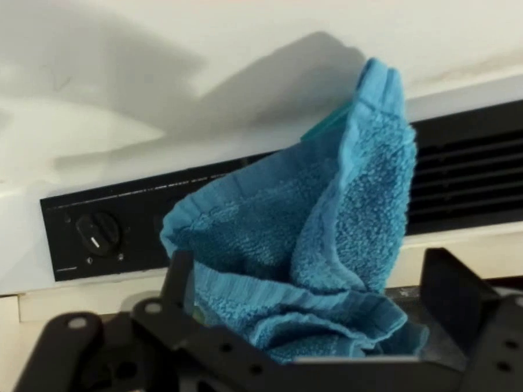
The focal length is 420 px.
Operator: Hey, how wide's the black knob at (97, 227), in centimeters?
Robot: Approximately 2.3 centimeters
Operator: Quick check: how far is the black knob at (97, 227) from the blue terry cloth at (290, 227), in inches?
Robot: Approximately 4.3 inches
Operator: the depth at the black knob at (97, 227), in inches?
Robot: Approximately 9.3 inches
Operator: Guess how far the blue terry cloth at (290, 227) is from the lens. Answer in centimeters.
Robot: Approximately 20.1 centimeters
